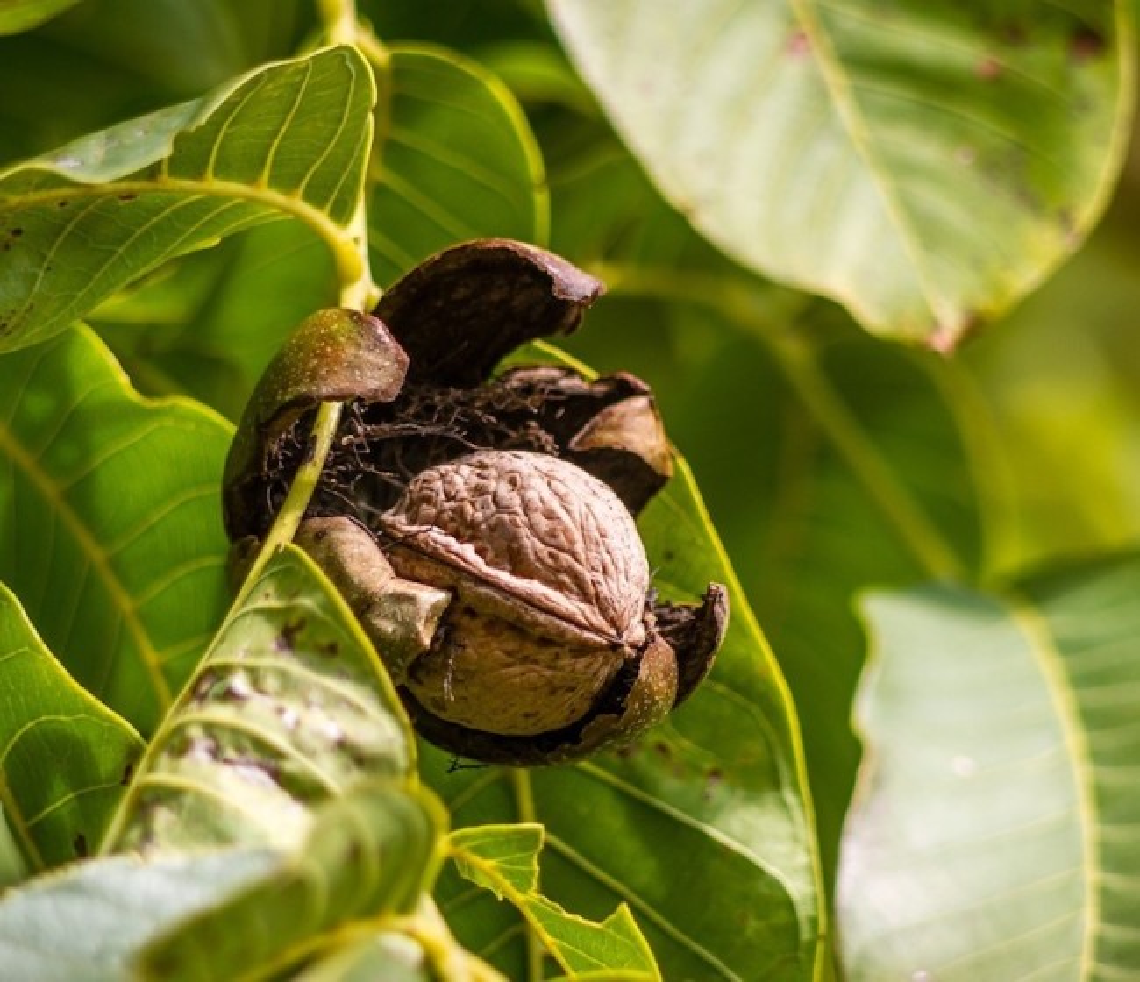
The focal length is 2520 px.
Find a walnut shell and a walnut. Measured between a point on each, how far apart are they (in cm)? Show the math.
Walnut shell: at (520, 588), depth ≈ 31.0 cm
Walnut: at (484, 511), depth ≈ 31.5 cm
Gap in the image plane ≈ 1.0 cm
Depth gap = 31.5 - 31.0 = 0.5 cm
Straight-line distance = √(gap in the image plane² + depth gap²) = √(1.0² + 0.5²) = 1.1 cm
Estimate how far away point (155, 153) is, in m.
0.313
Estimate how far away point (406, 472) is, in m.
0.333
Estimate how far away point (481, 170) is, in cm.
40.8
